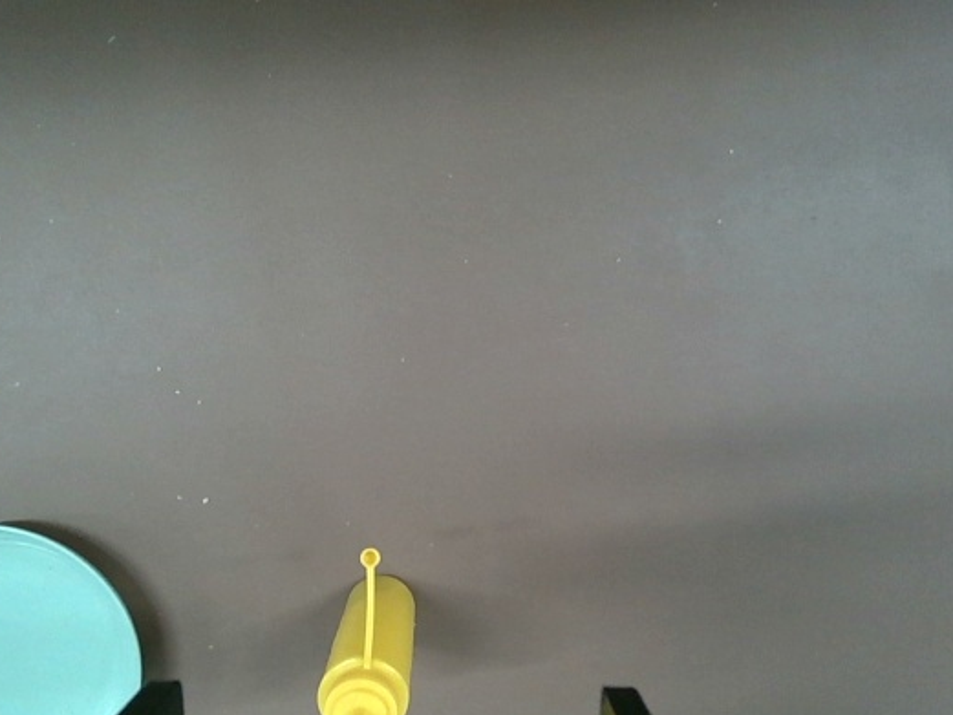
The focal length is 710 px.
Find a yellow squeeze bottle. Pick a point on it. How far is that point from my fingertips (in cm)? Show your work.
Where the fingertips would meet: at (399, 699), depth ≈ 16.4 cm
Yellow squeeze bottle: at (370, 666), depth ≈ 36.1 cm
Ahead = object depth - fingertip depth = 36.1 - 16.4 = 19.7 cm
Right of the fingertips ≈ -2.8 cm
Down from the fingertips ≈ 5.5 cm
Distance = sqrt(ahead^2 + right^2 + down^2) = sqrt(19.7^2 + (-2.8)^2 + 5.5^2) = 20.6 cm
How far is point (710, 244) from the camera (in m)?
0.476
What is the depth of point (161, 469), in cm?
48.8
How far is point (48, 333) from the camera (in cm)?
47.5
